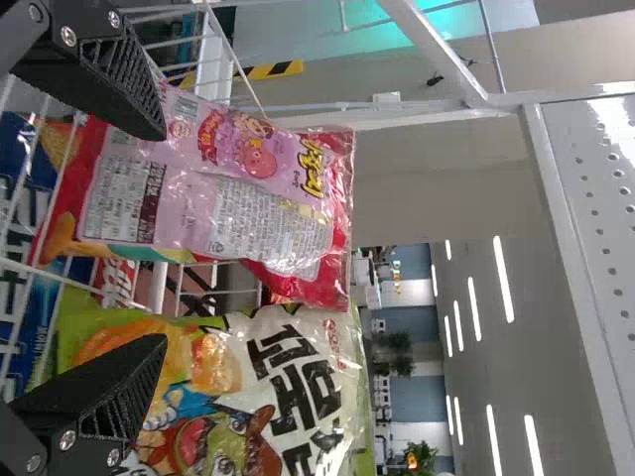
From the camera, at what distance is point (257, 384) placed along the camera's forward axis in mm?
251

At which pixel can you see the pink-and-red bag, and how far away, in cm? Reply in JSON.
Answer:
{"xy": [228, 188], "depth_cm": 27.2}

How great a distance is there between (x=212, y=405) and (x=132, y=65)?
18.8 cm

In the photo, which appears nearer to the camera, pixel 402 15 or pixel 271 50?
pixel 402 15

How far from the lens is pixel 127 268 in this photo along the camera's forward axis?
0.334 m

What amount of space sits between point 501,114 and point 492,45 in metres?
1.350

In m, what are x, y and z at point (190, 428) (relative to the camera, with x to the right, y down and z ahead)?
(-0.076, 0.112, 0.224)

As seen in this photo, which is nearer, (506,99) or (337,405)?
(337,405)

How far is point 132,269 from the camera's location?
33.8cm

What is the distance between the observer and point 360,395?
0.284 meters

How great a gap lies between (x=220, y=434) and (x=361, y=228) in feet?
5.781

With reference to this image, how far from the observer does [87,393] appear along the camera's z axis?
10.8cm

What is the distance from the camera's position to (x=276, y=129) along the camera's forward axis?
296 mm

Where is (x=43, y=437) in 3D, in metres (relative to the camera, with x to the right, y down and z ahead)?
(-0.060, 0.044, 0.084)

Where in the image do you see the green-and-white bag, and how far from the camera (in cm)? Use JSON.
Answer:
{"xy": [287, 387], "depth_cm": 25.6}

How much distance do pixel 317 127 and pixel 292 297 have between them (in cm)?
17.6

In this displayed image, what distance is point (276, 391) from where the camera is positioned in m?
0.252

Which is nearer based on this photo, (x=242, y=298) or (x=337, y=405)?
(x=337, y=405)

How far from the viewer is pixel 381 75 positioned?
1742 millimetres
